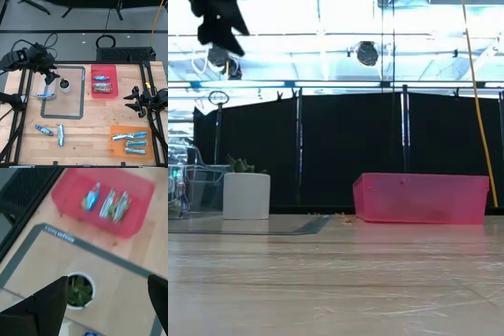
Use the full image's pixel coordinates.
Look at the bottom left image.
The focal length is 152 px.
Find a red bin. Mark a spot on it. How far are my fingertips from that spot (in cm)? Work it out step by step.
Where the fingertips would meet: pixel (107, 279), depth: about 11.0 cm
Red bin: pixel (103, 199), depth: about 47.7 cm
Ahead = object depth - fingertip depth = 47.7 - 11.0 = 36.7 cm
Right of the fingertips: about 2.2 cm
Down from the fingertips: about -19.0 cm
Straight-line distance = sqrt(ahead^2 + right^2 + down^2) = sqrt(36.7^2 + 2.2^2 + (-19.0)^2) = 41.4 cm
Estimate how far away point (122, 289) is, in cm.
39.1
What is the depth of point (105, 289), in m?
0.386
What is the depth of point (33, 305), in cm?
6.4
